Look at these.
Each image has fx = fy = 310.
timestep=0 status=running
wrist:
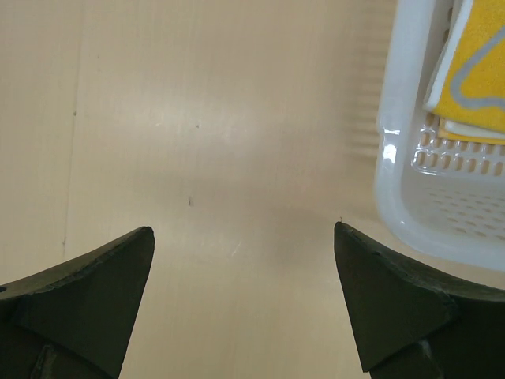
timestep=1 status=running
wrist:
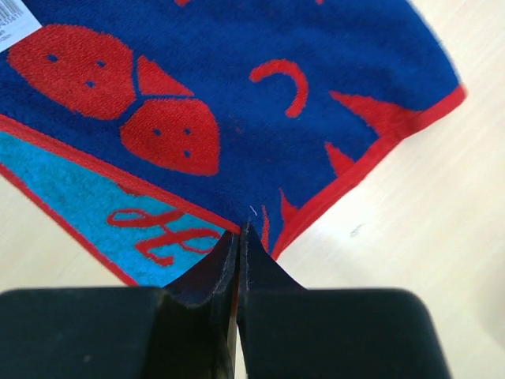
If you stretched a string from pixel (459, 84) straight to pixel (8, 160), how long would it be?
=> ~0.289 m
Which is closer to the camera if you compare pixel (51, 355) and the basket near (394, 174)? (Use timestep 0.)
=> pixel (51, 355)
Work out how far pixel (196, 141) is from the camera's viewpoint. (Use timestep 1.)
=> ~0.198 m
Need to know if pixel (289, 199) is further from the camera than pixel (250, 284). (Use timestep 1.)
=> yep
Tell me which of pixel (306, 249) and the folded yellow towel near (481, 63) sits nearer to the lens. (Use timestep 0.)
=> the folded yellow towel near (481, 63)
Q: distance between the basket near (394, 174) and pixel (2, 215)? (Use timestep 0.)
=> ~0.398 m
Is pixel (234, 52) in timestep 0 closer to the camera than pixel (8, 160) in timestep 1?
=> nope
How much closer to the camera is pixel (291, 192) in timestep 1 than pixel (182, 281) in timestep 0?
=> 0.094 m
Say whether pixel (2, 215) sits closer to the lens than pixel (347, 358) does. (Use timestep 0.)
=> nope
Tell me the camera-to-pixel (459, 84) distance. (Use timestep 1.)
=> ~0.201 m
